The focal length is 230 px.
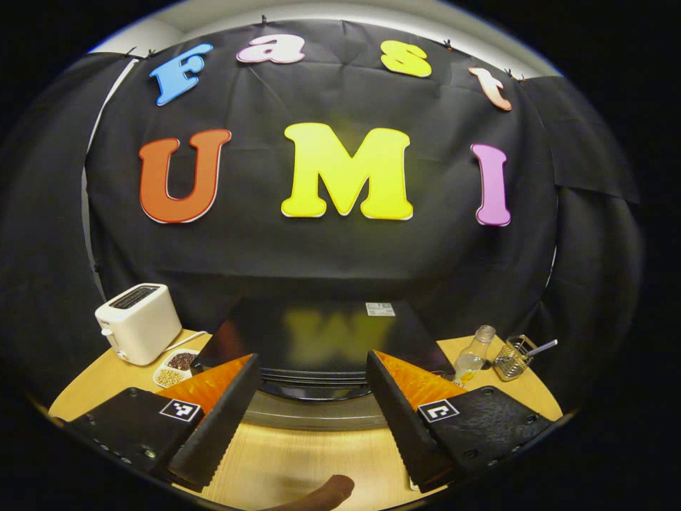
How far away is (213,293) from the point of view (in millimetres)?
530

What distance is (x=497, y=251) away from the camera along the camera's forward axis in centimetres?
58.5

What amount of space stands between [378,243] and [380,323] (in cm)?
27.7

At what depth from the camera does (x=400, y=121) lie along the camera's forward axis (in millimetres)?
508

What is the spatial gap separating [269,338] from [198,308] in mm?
419

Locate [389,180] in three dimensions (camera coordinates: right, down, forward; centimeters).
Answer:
(12.5, -21.3, 53.5)

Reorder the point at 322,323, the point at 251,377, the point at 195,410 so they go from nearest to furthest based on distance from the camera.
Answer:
the point at 195,410
the point at 251,377
the point at 322,323

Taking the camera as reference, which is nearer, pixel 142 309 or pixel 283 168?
pixel 142 309

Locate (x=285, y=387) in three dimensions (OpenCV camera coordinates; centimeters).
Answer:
(-5.2, 15.3, 18.9)

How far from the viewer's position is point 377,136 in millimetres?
510

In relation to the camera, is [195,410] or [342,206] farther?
[342,206]

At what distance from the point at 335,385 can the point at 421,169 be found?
22.47 inches

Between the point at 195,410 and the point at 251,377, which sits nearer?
the point at 195,410

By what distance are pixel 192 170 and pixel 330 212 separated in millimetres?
390

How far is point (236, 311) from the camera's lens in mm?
324

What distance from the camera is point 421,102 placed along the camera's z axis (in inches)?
19.70

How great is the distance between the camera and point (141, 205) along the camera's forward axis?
44.0 cm

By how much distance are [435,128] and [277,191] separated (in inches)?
19.45

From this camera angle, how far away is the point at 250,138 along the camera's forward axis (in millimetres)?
472

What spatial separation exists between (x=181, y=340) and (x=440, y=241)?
745mm

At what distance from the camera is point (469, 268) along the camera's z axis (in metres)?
0.589

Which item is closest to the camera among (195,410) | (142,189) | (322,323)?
(195,410)

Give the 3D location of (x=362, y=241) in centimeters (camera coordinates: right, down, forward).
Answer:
(5.4, -3.8, 54.4)
